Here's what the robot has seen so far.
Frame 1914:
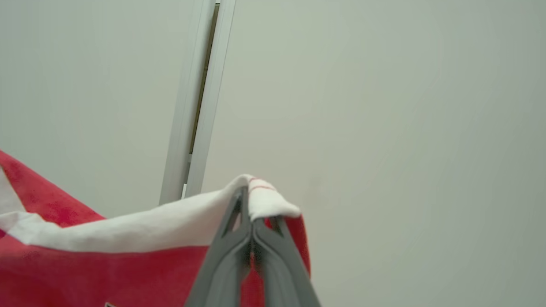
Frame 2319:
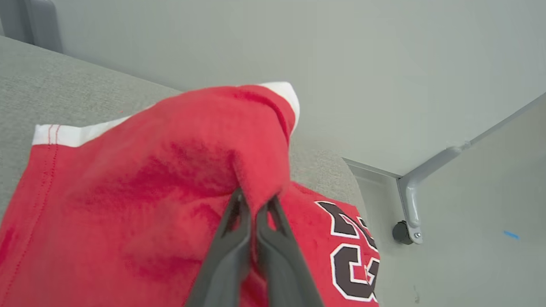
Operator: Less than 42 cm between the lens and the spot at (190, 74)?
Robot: no
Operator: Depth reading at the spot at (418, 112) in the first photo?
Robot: About 48.1 cm.
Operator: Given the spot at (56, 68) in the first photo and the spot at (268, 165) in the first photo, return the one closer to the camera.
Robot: That would be the spot at (268, 165) in the first photo.
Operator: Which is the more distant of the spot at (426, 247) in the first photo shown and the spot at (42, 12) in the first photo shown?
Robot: I'd go with the spot at (42, 12) in the first photo shown.
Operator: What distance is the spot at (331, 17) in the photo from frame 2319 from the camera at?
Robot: The camera is 50.4 cm from the spot at (331, 17) in the photo from frame 2319.
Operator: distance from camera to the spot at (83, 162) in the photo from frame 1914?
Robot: Around 54.4 cm.
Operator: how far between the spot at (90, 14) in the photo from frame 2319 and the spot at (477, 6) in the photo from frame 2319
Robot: The distance is about 64.8 cm.
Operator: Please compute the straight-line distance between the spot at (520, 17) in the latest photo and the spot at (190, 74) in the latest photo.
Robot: About 58.5 cm.
